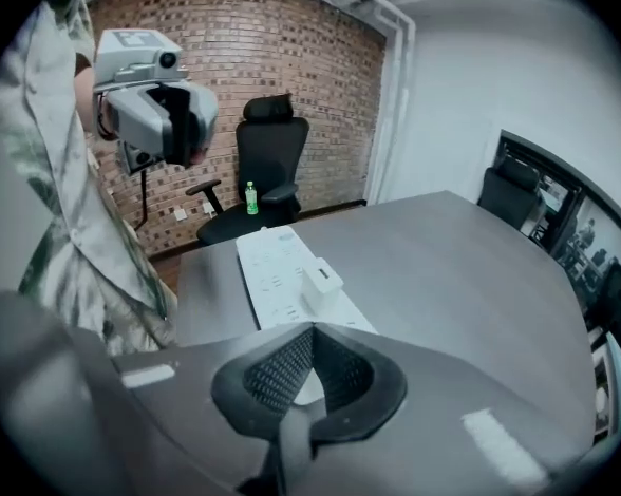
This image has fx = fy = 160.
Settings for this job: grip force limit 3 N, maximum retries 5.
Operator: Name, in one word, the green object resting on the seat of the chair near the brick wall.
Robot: Bottle
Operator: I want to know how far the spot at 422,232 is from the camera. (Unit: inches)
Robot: 11.4
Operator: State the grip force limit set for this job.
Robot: 3 N
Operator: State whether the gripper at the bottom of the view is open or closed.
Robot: The gripper is open.
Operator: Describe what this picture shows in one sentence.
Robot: A gripper's camera looks across a grey table with a white board and a small white block on it, while a person in a patterned shirt holds another gripper device on the left, in front of a brick wall and a black office chair.
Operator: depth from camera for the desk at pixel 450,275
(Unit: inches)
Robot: 7.6
